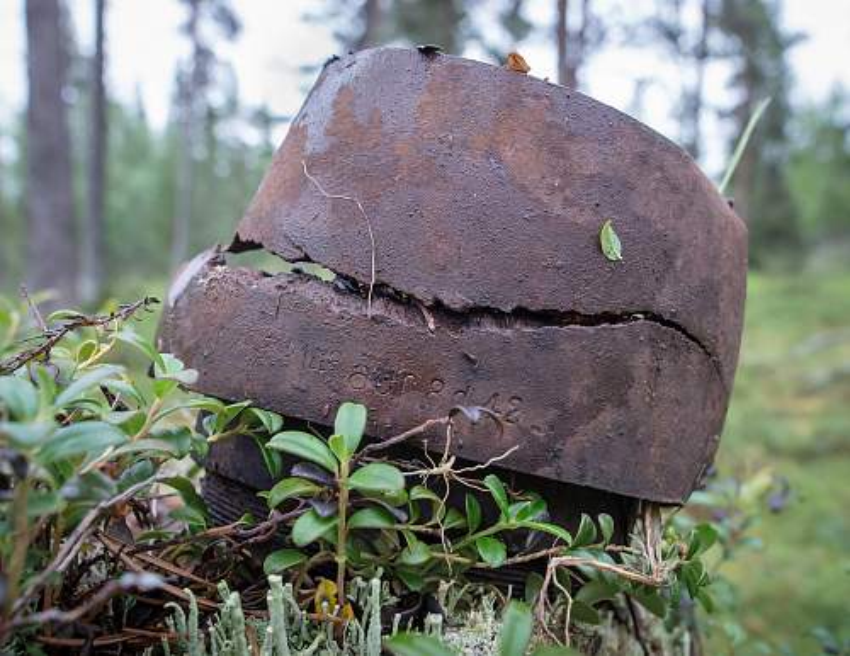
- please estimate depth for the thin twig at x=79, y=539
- 0.24 meters.
